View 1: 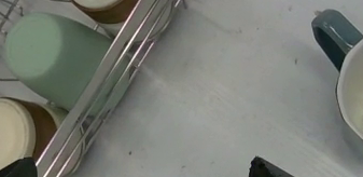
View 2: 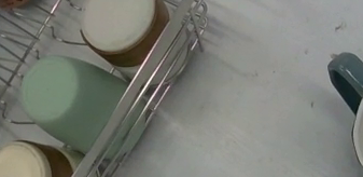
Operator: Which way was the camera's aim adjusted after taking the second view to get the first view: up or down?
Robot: Down
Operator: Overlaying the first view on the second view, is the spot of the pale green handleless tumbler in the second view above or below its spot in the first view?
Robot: Below
